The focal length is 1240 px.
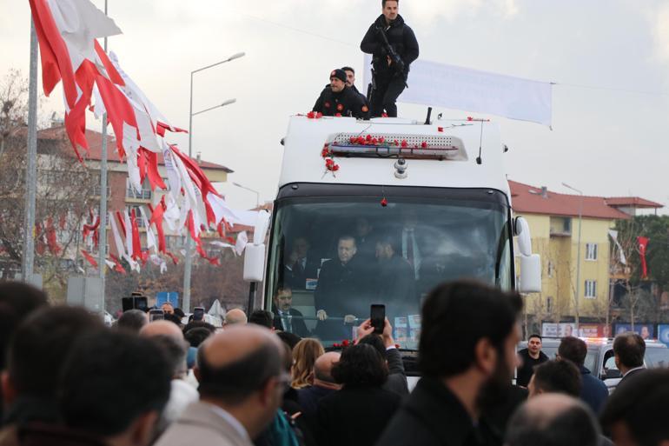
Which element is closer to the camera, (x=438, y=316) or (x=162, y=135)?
(x=438, y=316)

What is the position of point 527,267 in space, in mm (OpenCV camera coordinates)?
(1787, 409, 11438)

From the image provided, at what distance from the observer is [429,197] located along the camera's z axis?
11.9 meters

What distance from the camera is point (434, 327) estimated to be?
3742 mm

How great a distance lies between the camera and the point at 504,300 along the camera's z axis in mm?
3729

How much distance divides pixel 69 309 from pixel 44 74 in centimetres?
1087

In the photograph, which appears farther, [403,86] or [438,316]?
[403,86]

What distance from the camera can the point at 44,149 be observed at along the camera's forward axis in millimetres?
53594

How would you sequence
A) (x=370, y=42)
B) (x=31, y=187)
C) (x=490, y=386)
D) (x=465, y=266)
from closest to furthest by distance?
(x=490, y=386) < (x=465, y=266) < (x=370, y=42) < (x=31, y=187)

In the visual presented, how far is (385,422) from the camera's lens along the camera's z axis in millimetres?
6973

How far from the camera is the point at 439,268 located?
11430mm

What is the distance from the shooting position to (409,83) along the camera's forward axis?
1733 cm

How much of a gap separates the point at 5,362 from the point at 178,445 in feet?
1.97

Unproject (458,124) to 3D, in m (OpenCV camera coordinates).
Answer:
(1.28, -1.01, 12.78)

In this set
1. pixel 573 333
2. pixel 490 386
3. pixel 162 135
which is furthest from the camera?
pixel 573 333

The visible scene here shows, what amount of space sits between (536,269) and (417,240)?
44.6 inches

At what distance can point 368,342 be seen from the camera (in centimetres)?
822

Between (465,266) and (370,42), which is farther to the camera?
(370,42)

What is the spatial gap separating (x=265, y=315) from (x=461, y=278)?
6962 mm

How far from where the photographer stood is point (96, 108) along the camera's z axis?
15.7 meters

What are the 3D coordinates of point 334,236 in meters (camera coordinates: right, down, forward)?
(0.00, 0.12, 11.59)

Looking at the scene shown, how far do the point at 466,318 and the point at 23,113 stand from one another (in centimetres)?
4357

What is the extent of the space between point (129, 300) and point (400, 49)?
4424 mm
